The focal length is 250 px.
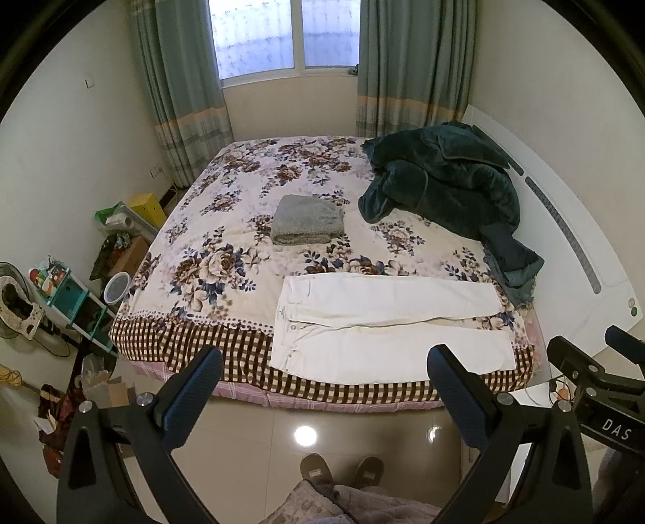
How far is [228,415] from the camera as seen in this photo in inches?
38.43

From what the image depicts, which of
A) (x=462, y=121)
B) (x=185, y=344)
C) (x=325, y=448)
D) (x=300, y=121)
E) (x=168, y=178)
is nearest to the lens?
(x=185, y=344)

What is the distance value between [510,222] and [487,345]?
65.7 cm

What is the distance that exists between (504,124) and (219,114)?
2177mm

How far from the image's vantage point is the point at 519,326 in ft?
2.408

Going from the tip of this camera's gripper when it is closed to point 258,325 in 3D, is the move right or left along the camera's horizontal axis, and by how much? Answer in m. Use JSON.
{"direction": "left", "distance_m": 0.218}

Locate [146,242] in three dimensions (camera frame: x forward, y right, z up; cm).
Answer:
(157.6, -140.8, 23.0)

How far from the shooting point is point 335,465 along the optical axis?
33.04 inches

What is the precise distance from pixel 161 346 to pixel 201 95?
2.006 metres

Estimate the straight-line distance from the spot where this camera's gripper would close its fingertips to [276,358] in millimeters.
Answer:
642

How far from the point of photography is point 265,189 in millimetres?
1272

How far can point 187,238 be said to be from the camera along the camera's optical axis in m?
1.072

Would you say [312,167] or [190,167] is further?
[190,167]

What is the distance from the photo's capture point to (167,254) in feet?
3.317

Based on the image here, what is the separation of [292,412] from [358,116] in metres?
2.061

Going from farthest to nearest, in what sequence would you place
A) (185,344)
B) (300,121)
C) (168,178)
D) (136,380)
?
(168,178) > (300,121) > (136,380) > (185,344)

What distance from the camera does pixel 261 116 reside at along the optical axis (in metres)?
1.759

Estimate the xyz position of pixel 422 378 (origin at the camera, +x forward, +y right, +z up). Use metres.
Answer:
(0.650, 0.298, -0.324)

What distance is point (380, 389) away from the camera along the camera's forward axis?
0.655 meters

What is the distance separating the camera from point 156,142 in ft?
5.765

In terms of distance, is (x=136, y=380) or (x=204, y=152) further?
(x=204, y=152)

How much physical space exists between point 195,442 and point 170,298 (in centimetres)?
73.2

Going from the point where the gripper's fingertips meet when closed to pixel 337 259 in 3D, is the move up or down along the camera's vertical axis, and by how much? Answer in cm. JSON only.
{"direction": "up", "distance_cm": 8.2}

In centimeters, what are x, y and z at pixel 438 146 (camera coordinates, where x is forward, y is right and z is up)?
(98.5, 55.3, 60.6)

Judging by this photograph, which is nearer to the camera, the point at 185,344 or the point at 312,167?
the point at 185,344

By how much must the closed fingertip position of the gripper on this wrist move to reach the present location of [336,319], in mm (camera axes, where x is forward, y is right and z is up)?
(659, 39, -120)

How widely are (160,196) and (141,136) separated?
0.671 m
